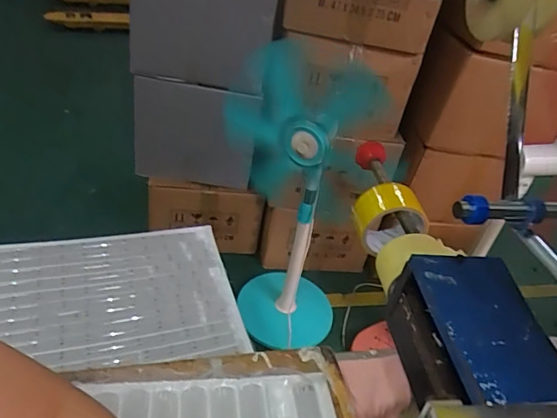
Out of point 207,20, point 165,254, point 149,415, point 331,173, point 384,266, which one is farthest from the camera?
point 331,173

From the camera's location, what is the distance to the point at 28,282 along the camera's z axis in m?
0.799

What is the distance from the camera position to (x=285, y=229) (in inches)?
54.39

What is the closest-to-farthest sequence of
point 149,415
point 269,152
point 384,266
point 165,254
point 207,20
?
point 149,415 < point 384,266 < point 165,254 < point 269,152 < point 207,20

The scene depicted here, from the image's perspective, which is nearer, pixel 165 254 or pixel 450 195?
pixel 165 254

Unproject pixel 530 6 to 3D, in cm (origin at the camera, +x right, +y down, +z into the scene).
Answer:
(18.3, -14.7, 33.3)

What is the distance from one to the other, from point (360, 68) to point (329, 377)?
85.2 centimetres

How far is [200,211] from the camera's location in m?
1.386

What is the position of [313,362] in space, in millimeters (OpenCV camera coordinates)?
(37, 163, 487)

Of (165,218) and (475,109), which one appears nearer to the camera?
(475,109)

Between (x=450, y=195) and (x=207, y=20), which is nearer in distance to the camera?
(x=207, y=20)

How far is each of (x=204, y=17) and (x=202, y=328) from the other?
75.3cm

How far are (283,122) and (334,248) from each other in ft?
1.907

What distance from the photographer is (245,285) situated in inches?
55.40

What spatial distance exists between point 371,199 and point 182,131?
84.6cm

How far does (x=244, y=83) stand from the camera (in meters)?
1.194

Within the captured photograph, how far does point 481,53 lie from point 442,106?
0.158m

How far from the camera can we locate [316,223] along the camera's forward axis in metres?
1.378

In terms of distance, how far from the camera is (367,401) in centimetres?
52.1

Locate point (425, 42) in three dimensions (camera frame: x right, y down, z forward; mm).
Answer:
(347, -391, 1078)

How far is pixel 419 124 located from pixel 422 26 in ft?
0.828

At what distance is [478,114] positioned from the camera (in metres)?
1.170

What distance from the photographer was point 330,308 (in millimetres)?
1414
